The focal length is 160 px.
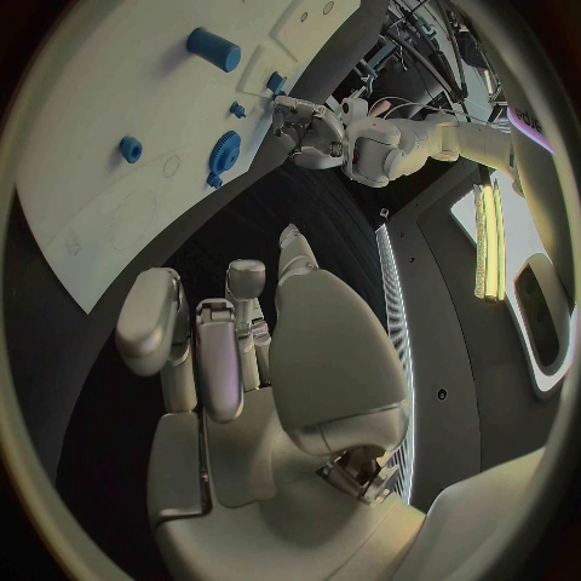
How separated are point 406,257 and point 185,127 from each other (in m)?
2.52

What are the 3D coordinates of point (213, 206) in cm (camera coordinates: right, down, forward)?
(-17.6, -16.4, 35.4)

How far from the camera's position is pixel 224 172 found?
0.887 ft

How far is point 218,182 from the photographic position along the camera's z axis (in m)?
0.24

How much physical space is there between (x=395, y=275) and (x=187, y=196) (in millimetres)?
2360

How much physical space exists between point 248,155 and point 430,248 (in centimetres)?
237.1

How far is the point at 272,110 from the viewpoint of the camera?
248 mm

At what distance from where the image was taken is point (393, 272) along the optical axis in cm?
194.3

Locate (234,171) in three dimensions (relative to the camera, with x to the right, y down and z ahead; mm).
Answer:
(-111, -206, 306)

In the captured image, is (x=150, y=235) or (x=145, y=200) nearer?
(x=145, y=200)

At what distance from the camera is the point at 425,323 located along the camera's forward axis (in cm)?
131.3

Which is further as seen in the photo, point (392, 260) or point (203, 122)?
point (392, 260)

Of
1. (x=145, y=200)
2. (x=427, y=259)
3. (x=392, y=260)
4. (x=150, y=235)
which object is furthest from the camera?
(x=392, y=260)

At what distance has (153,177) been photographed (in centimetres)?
11.9

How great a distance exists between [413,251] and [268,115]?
7.888 ft

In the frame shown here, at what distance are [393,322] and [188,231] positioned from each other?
2.00 meters

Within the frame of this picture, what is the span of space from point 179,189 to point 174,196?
10 mm

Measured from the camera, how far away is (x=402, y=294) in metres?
1.70

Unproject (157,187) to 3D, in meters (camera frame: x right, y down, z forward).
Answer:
(-0.144, -0.094, 0.136)

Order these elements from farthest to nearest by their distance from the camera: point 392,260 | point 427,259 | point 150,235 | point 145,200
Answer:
point 392,260, point 427,259, point 150,235, point 145,200

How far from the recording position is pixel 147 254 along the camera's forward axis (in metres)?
0.20

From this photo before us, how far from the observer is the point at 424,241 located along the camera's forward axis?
1.73m
